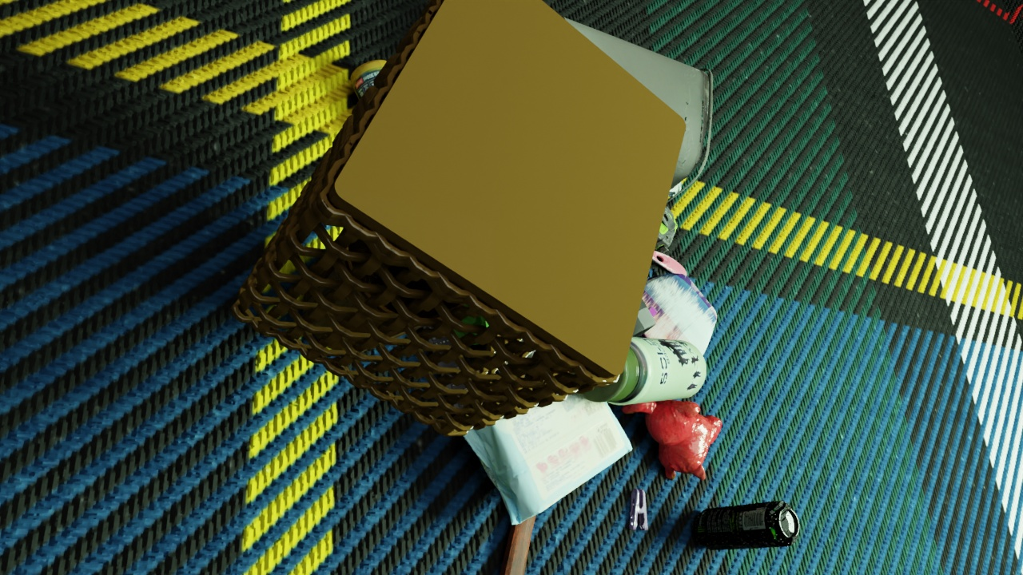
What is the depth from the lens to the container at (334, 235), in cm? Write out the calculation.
Edges: (301, 242), (475, 321)
Real size parallel to the image plane: about 18.9 cm
Size in the image = sqrt((475 - 301)^2 + (321 - 242)^2) = 191 px
Focal length: about 730 px
Distance from the camera = focal length * real size / size in the image = 730 * 18.9 / 191 = 72.2 cm
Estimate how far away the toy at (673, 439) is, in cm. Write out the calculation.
Edges: (623, 407), (704, 478)
Real size parallel to the image plane: about 13.9 cm
Size in the image = sqrt((704 - 623)^2 + (478 - 407)^2) = 108 px
Distance from the camera = focal length * real size / size in the image = 730 * 13.9 / 108 = 94.0 cm
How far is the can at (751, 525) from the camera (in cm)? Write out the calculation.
Edges: (692, 528), (799, 522)
Real size parallel to the image plane: about 13.3 cm
Size in the image = sqrt((799 - 692)^2 + (528 - 522)^2) = 107 px
Distance from the camera = focal length * real size / size in the image = 730 * 13.3 / 107 = 90.7 cm
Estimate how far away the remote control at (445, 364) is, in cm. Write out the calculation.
Edges: (444, 333), (447, 412)
Real size parallel to the image plane: about 9.0 cm
Size in the image = sqrt((447 - 444)^2 + (412 - 333)^2) = 79 px
Distance from the camera = focal length * real size / size in the image = 730 * 9.0 / 79 = 83.2 cm
